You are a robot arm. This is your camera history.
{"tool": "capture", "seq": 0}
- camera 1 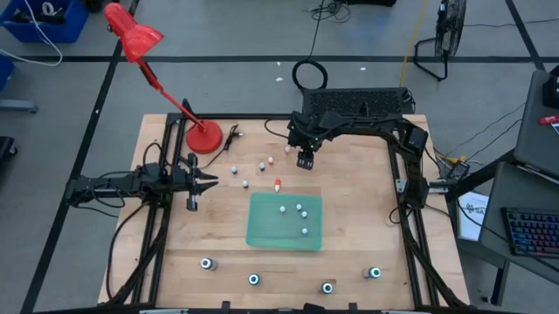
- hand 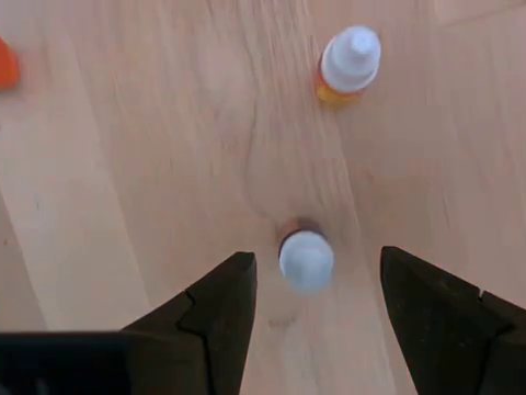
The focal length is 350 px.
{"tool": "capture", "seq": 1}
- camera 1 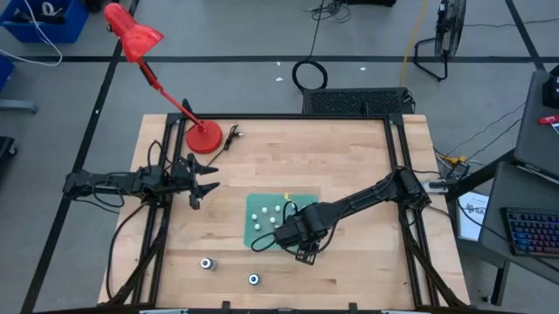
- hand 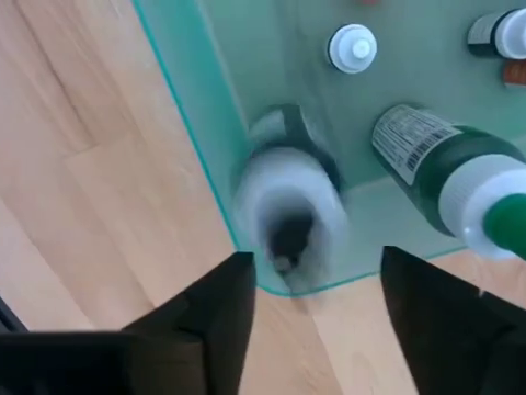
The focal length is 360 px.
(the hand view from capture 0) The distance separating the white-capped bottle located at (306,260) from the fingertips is 5 millimetres.
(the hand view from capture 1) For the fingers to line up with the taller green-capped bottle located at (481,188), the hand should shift 39 millimetres to the right.
